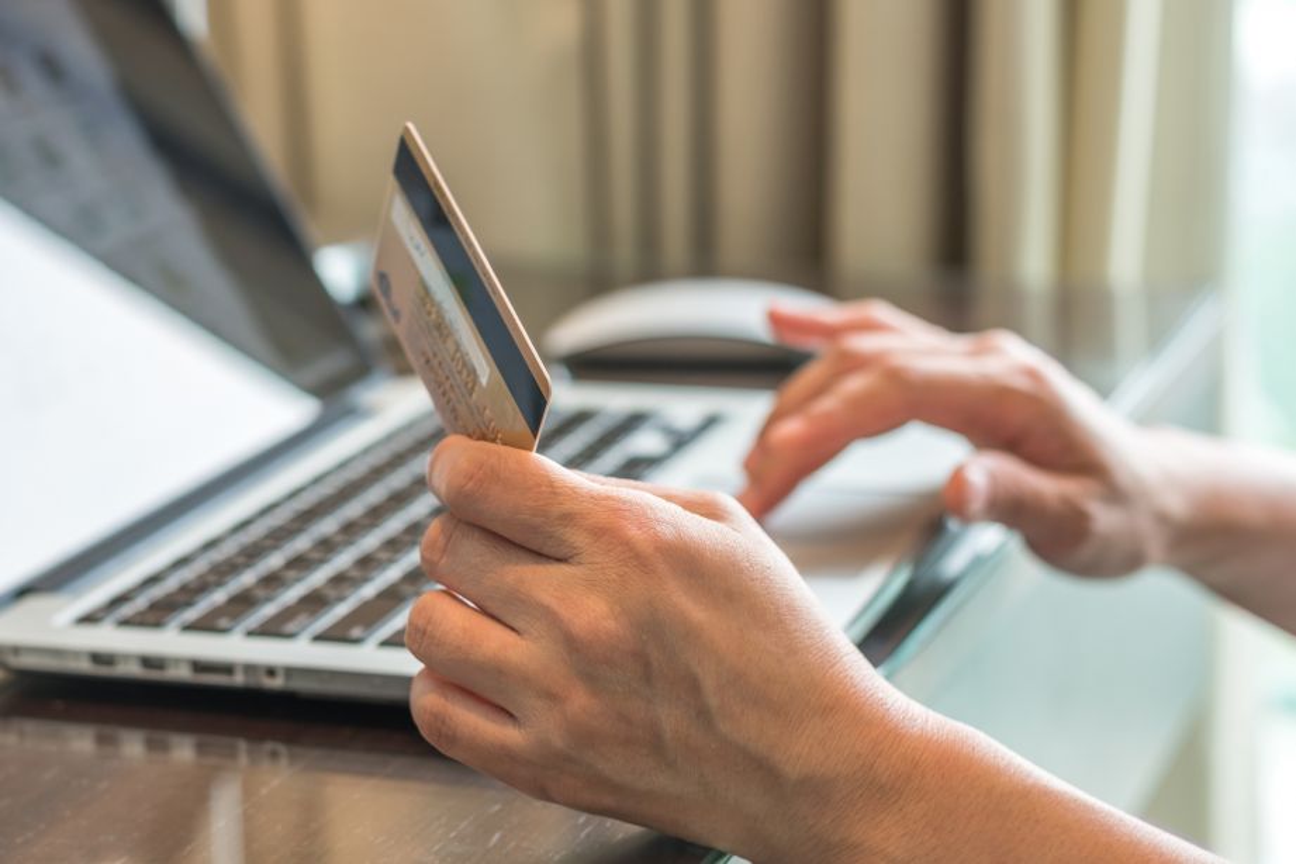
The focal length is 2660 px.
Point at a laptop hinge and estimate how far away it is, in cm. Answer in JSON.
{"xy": [194, 497], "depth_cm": 76.0}
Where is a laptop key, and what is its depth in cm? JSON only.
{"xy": [362, 618], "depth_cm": 65.5}
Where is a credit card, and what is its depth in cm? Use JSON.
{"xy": [455, 310], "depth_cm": 59.1}
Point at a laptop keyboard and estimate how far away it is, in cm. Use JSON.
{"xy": [358, 539], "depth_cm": 71.2}
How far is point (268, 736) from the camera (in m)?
0.640
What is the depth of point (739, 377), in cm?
91.5
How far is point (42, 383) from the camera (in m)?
0.748
